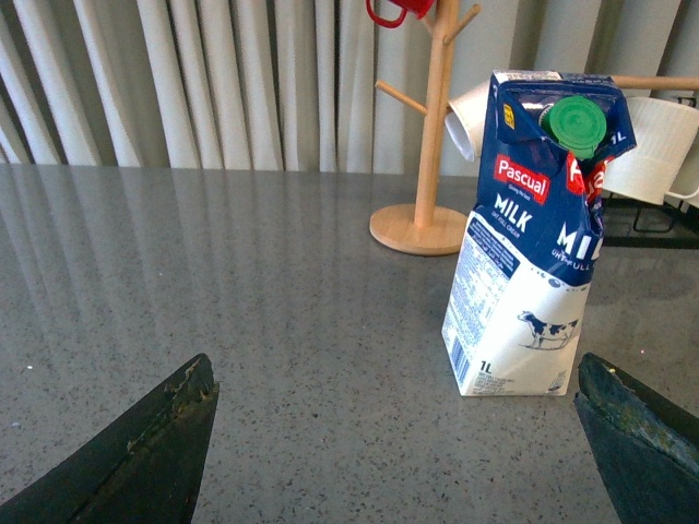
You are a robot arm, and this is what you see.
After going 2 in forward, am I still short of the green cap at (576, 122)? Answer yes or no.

yes

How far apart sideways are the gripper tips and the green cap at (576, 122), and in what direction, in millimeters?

About 106 mm to the right.

